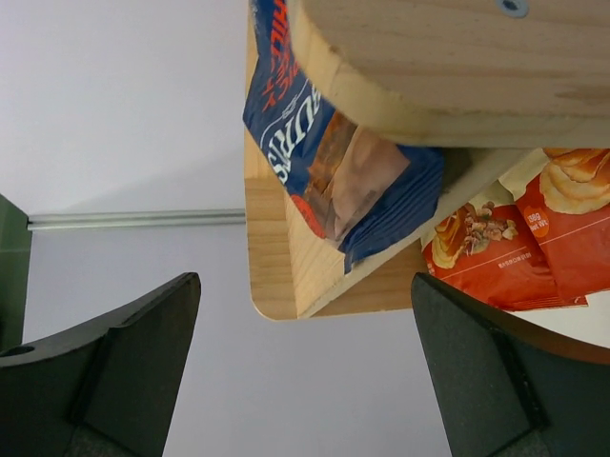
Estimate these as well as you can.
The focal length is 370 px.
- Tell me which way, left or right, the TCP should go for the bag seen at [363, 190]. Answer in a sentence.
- To reach the bag seen at [363, 190], the hand has to go right.
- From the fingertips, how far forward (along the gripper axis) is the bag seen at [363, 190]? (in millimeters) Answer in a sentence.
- The axial distance from the jaws to the bag seen at [363, 190] is 16 millimeters.
